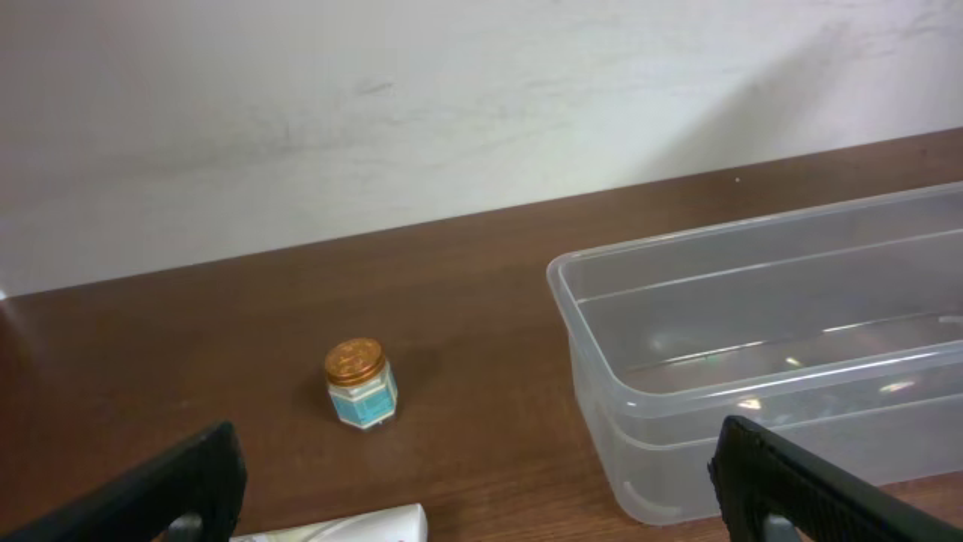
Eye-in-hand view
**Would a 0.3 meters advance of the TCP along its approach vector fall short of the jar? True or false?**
False

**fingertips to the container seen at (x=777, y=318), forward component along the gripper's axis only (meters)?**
0.22 meters

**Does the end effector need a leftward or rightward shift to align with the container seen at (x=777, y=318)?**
Right

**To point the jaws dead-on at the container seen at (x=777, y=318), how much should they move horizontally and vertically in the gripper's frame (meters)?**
Right by 0.21 meters, then down by 0.11 meters

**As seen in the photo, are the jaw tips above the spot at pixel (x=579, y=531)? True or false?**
True

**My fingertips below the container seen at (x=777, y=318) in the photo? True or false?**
True

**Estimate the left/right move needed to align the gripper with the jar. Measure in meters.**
Left by 0.08 meters

